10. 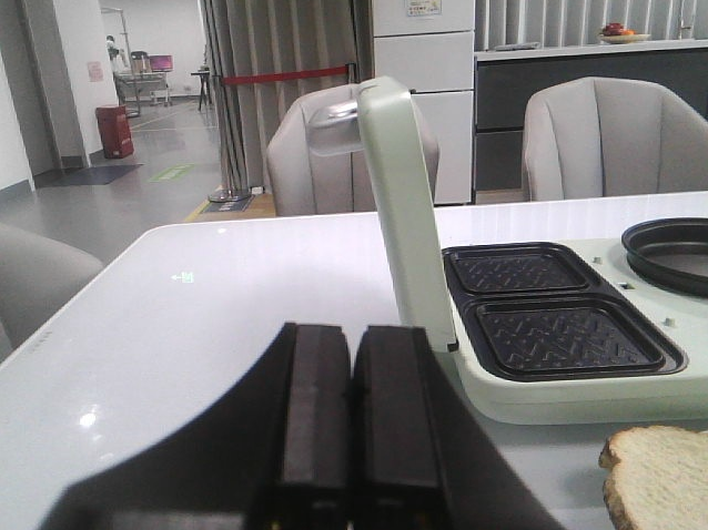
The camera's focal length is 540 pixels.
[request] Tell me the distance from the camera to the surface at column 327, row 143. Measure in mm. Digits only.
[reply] 358
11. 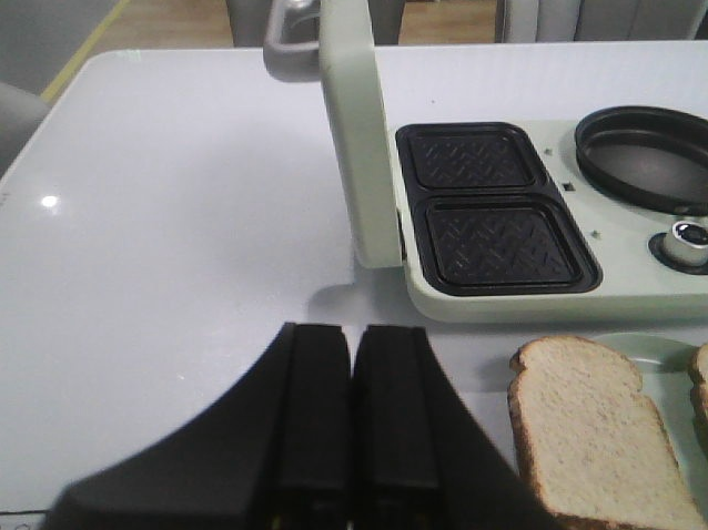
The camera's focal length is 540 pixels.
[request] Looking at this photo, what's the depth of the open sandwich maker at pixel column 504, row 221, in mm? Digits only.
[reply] 474
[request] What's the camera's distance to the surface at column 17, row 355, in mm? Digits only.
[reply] 436
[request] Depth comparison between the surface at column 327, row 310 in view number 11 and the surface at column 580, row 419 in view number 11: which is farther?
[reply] surface at column 327, row 310 in view number 11
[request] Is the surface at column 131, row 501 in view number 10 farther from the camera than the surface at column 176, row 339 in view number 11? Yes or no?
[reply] No.
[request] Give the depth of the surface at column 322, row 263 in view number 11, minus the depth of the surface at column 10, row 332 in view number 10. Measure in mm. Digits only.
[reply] -164
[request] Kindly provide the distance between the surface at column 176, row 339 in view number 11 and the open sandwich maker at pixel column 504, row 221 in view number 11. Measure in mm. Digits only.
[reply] 294
